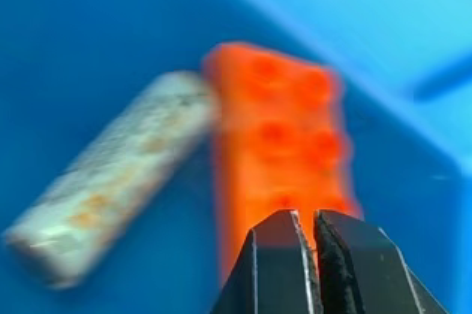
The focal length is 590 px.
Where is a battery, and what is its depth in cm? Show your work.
Location: (77, 220)
Opposite edges: (89, 146), (147, 201)
Span in pixels = sqrt((147 - 89)**2 + (201 - 146)**2) = 80 px
Actual span ~ 1.6 cm
Depth = focal length * actual span / span in pixels = 590 * 1.6 / 80 = 11.8 cm
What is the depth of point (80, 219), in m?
0.111
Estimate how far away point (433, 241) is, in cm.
17.2
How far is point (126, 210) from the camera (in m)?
0.119
